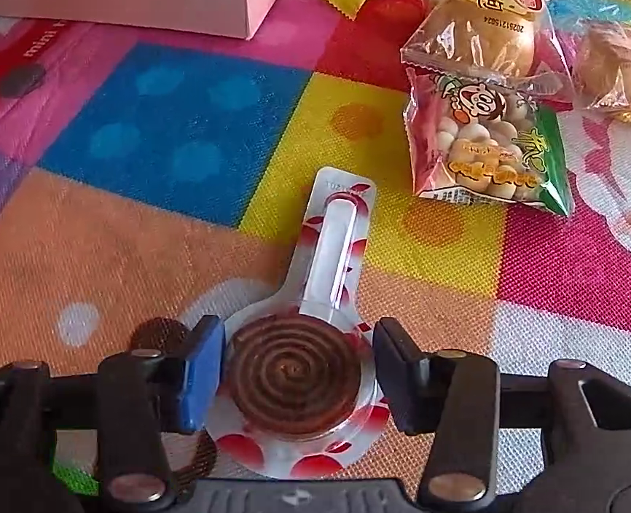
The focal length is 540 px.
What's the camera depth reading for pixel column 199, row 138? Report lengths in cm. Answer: 22.7 centimetres
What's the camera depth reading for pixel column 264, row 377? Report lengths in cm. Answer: 13.0 centimetres
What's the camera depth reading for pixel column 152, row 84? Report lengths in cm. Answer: 24.6 centimetres
